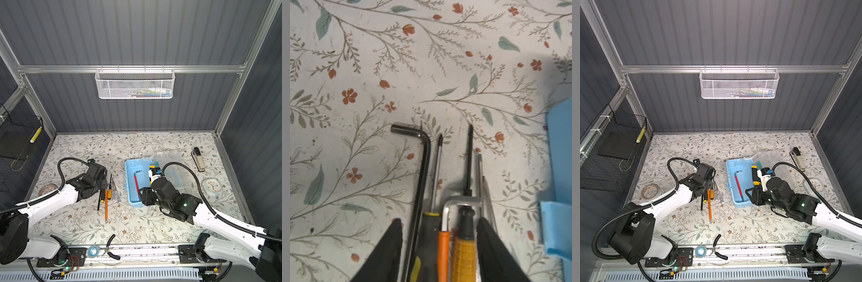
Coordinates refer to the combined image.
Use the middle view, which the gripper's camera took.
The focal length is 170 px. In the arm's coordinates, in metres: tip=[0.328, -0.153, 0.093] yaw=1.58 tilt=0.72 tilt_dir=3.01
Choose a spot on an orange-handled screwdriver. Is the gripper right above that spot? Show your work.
Orange-handled screwdriver: pixel (463, 255)
Where the gripper would land: (427, 206)
Offset right in the image ≈ 0.032 m
Offset up in the image ≈ -0.036 m
Image right, in the arm's axes = (cos(yaw), sin(yaw)) = (cos(1.58), sin(1.58)) = (-0.009, 1.000)
Image up, in the arm's axes = (-sin(yaw), cos(yaw)) = (-1.000, -0.009)
Move = offset right × image right + offset up × image up = 0.032 × (-0.009, 1.000) + (-0.036) × (-1.000, -0.009) = (0.036, 0.032) m
New position = tip + move = (0.328, -0.153) + (0.036, 0.032) = (0.364, -0.121) m
Distance to move = √(0.036² + 0.032²) = 0.048 m
Lined up (within 0.02 m)? 0.048 ≥ 0.02, so no
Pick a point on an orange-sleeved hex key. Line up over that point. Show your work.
Orange-sleeved hex key: pixel (443, 252)
Where the gripper would land: (427, 206)
Offset right in the image ≈ 0.015 m
Offset up in the image ≈ -0.035 m
Image right, in the arm's axes = (cos(yaw), sin(yaw)) = (cos(1.58), sin(1.58)) = (-0.009, 1.000)
Image up, in the arm's axes = (-sin(yaw), cos(yaw)) = (-1.000, -0.009)
Move = offset right × image right + offset up × image up = 0.015 × (-0.009, 1.000) + (-0.035) × (-1.000, -0.009) = (0.035, 0.015) m
New position = tip + move = (0.328, -0.153) + (0.035, 0.015) = (0.363, -0.138) m
Distance to move = √(0.035² + 0.015²) = 0.038 m
Lined up already (within 0.02 m)? 0.038 ≥ 0.02, so no
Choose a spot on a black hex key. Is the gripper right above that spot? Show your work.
Black hex key: pixel (425, 157)
Where the gripper would land: (427, 206)
Offset right in the image ≈ -0.004 m
Offset up in the image ≈ 0.045 m
Image right, in the arm's axes = (cos(yaw), sin(yaw)) = (cos(1.58), sin(1.58)) = (-0.009, 1.000)
Image up, in the arm's axes = (-sin(yaw), cos(yaw)) = (-1.000, -0.009)
Move = offset right × image right + offset up × image up = -0.004 × (-0.009, 1.000) + 0.045 × (-1.000, -0.009) = (-0.045, -0.004) m
New position = tip + move = (0.328, -0.153) + (-0.045, -0.004) = (0.283, -0.157) m
Distance to move = √((-0.045)² + (-0.004)²) = 0.045 m
Lined up (within 0.02 m)? 0.045 ≥ 0.02, so no
